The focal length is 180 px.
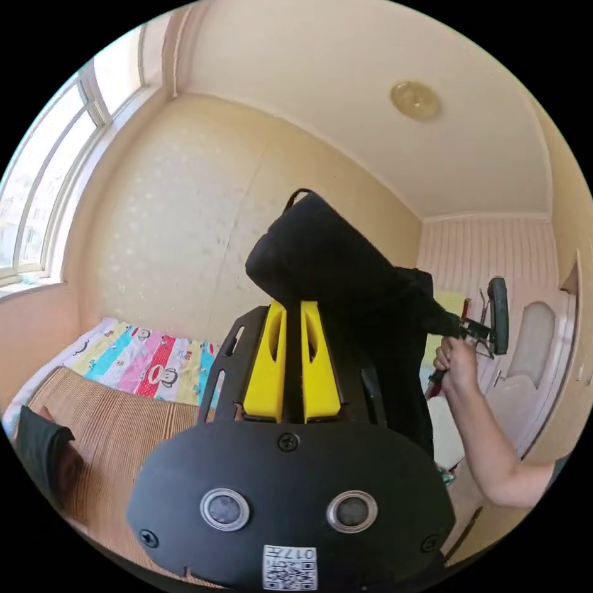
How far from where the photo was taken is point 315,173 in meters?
1.650

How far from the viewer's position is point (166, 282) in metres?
1.261

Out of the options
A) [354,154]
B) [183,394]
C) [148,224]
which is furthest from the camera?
[354,154]

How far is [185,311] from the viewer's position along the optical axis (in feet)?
4.443

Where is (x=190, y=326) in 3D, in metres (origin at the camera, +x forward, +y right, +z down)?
(1.381, -0.925, 0.250)

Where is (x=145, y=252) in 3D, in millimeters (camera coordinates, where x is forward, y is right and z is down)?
(1157, -1274, -386)

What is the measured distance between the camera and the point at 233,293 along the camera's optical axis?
1511 mm

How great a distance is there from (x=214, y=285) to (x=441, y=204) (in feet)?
10.689

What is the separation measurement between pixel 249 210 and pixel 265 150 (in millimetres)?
693

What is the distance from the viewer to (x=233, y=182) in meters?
1.362

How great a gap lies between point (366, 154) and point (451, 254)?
6.301 ft

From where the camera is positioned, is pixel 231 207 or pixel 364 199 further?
pixel 364 199

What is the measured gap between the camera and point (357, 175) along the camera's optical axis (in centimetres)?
186.7

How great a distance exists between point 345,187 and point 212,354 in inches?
86.62

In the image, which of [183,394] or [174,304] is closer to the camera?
[183,394]

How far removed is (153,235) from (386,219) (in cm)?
268.9

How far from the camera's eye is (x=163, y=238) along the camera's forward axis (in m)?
1.208

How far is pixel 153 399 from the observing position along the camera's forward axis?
2.008 ft

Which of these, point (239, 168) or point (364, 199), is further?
point (364, 199)

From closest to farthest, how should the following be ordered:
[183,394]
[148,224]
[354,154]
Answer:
1. [183,394]
2. [148,224]
3. [354,154]

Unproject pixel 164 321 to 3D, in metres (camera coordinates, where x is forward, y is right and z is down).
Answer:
(1.279, -1.144, 0.200)

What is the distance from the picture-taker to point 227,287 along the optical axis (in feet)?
4.864

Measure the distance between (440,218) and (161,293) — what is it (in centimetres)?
394.9
